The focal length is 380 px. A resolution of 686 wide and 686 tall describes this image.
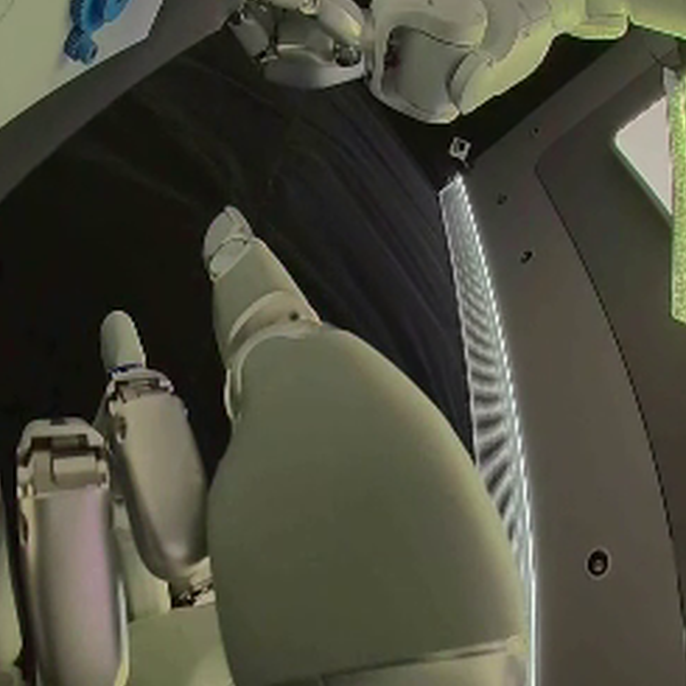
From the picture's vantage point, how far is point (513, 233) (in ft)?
7.84

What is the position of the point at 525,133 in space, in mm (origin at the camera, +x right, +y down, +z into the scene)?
(1481, -1291, 2757)

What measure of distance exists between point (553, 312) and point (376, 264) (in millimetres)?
988

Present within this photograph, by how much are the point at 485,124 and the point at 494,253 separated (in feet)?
3.66

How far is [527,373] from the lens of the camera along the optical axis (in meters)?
1.83

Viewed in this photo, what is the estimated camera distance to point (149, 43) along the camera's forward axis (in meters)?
0.38

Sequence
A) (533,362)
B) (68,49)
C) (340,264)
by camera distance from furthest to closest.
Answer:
1. (533,362)
2. (340,264)
3. (68,49)

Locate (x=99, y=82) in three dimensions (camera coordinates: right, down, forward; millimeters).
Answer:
(-244, -237, 317)

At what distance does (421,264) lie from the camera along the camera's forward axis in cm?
210.8

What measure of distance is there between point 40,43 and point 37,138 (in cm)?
12.4

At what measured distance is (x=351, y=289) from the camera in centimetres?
141.2

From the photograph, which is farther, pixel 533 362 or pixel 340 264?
pixel 533 362

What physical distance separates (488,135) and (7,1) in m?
3.45

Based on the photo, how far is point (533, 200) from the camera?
2.38m

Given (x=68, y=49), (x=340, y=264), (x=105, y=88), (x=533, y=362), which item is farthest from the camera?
(x=533, y=362)

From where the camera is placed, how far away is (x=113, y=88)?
1.177 ft

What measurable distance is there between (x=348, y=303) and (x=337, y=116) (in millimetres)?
1109

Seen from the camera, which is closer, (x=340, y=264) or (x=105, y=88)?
(x=105, y=88)

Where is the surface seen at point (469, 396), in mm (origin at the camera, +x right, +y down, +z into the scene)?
(664, 209, 1972)

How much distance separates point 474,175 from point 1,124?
333.1cm

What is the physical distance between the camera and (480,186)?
9.547 feet

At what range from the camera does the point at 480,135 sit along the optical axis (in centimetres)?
303.0
